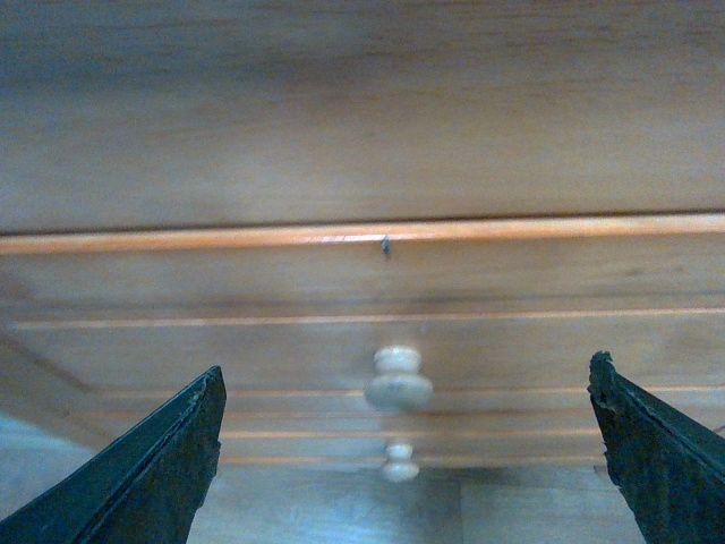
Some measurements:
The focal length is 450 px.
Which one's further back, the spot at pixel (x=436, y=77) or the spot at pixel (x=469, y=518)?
The spot at pixel (x=469, y=518)
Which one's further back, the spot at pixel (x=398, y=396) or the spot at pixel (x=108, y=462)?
The spot at pixel (x=398, y=396)
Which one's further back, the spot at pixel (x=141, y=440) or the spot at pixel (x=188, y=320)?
The spot at pixel (x=188, y=320)
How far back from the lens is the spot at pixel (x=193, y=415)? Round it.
Roughly 8 centimetres
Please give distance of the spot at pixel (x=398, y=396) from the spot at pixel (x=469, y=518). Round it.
Roughly 34 centimetres
